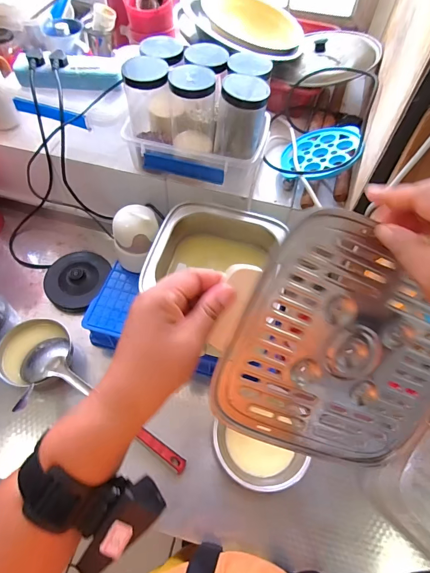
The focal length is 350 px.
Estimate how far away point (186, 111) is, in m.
0.530
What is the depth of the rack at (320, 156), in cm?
64.2
